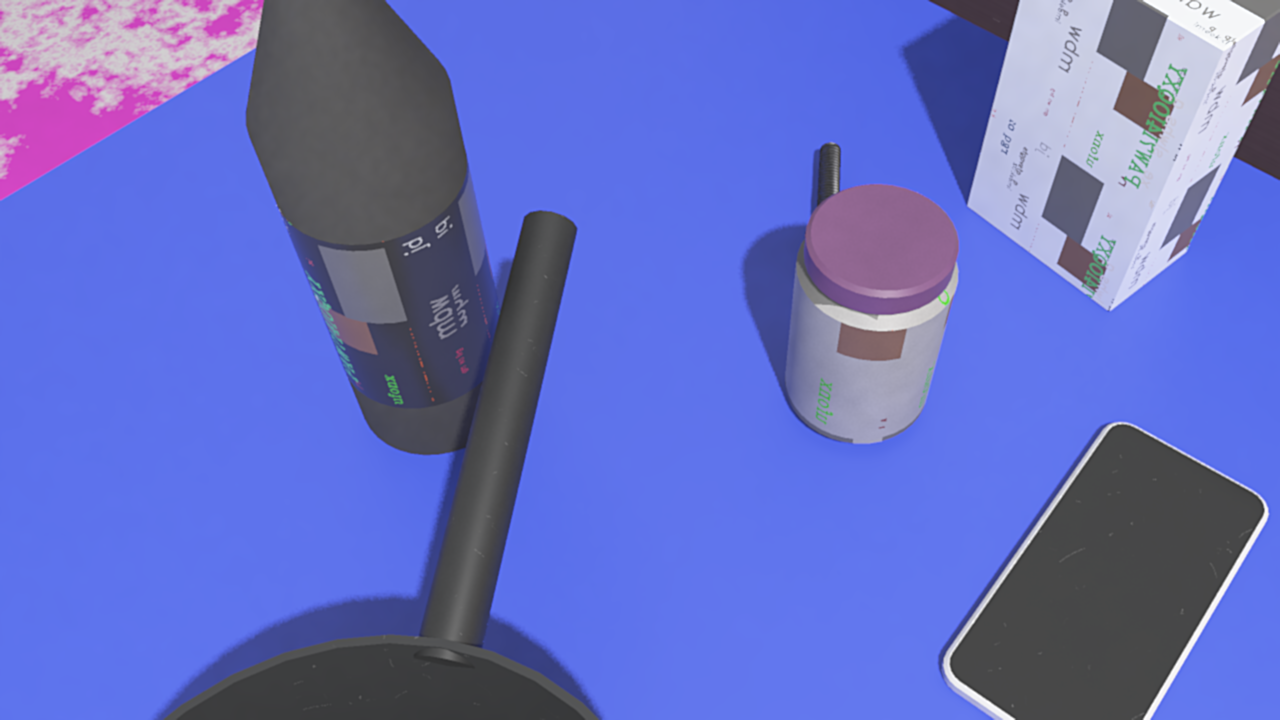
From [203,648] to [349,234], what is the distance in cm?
20.2

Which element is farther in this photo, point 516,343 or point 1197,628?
point 1197,628

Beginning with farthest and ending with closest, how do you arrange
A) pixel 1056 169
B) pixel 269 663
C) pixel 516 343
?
pixel 1056 169 > pixel 516 343 > pixel 269 663

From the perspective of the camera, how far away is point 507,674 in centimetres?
39.4

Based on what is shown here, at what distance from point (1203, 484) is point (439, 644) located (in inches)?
13.73

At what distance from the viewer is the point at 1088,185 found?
57.1 cm

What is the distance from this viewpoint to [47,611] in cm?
53.4

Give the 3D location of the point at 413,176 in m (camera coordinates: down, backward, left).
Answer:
(-0.066, -0.436, 0.082)

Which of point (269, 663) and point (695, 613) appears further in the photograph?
point (695, 613)

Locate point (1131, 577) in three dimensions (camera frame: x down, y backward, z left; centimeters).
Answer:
(9.2, -51.4, -20.8)

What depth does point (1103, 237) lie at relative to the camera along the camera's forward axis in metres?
0.581

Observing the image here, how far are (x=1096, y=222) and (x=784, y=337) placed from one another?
0.158 metres

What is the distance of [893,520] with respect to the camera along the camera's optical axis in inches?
21.39

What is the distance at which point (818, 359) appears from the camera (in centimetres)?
52.4

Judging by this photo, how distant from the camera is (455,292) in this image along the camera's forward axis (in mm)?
495

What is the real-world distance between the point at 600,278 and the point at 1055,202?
231mm

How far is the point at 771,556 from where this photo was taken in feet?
1.756

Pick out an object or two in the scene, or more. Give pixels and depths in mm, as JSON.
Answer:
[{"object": "jar", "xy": [869, 311], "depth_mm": 487}]
